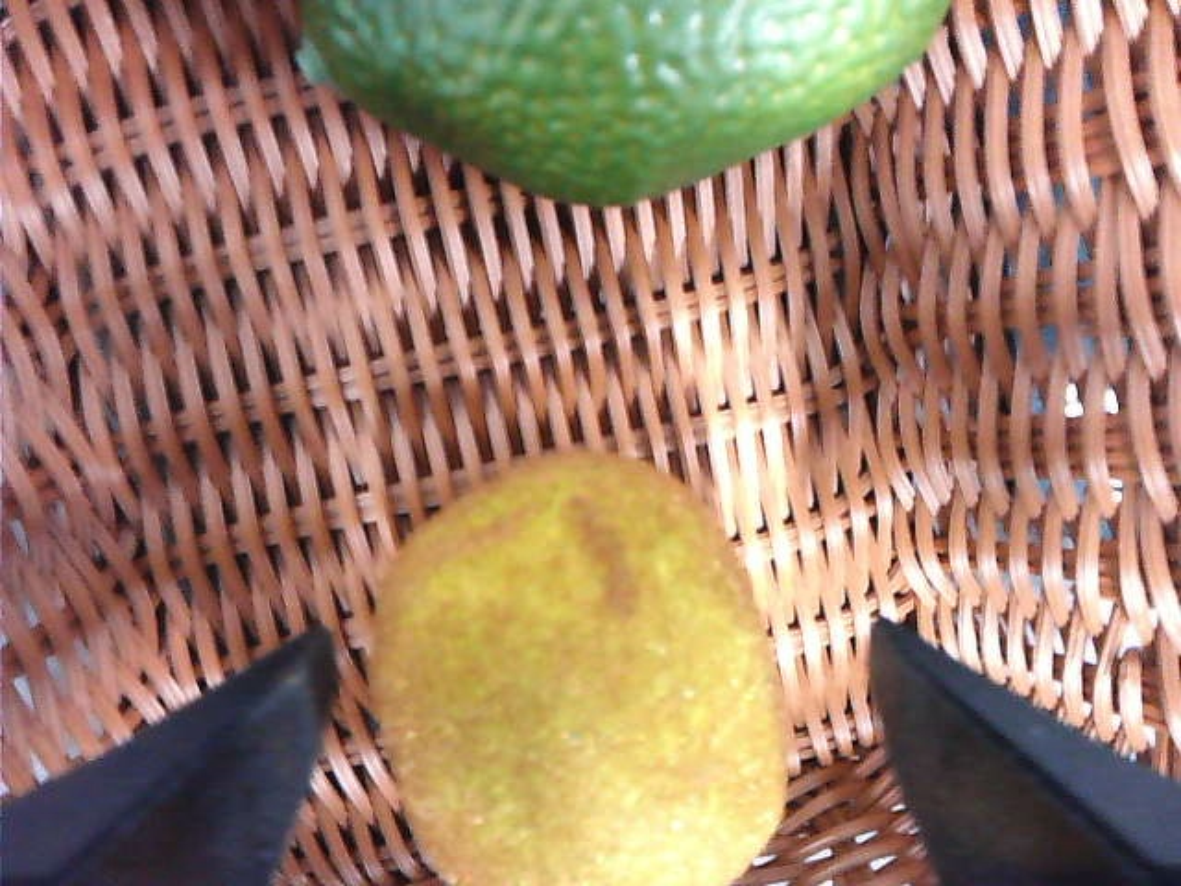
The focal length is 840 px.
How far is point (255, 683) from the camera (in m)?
0.10
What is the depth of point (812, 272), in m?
0.14
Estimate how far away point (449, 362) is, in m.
0.14
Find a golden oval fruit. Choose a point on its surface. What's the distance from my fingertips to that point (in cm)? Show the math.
Where the fingertips would meet: pixel (611, 645), depth ≈ 12.3 cm
Golden oval fruit: pixel (576, 678), depth ≈ 10.3 cm
Forward = object depth - fingertip depth = 10.3 - 12.3 = -2.0 cm
Right of the fingertips ≈ -0.4 cm
Down from the fingertips ≈ -0.1 cm
Total distance = sqrt(forward^2 + right^2 + down^2) = sqrt((-2.0)^2 + (-0.4)^2 + (-0.1)^2) = 2.0 cm
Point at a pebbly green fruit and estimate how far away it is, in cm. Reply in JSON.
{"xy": [619, 83], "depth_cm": 9.1}
